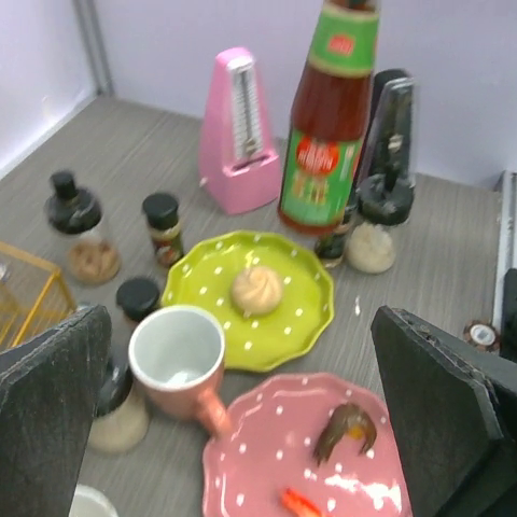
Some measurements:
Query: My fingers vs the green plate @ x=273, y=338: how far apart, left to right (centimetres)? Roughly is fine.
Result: right 2 centimetres
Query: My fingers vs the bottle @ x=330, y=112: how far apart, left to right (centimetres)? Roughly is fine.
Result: right 5 centimetres
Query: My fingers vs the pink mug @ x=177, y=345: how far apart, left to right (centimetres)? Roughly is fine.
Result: left 7 centimetres
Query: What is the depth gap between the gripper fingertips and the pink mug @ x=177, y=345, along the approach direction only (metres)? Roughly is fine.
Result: roughly 0.14 metres
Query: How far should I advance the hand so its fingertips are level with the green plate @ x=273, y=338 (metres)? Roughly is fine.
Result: roughly 0.18 metres
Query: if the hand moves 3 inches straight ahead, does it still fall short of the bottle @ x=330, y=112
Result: yes
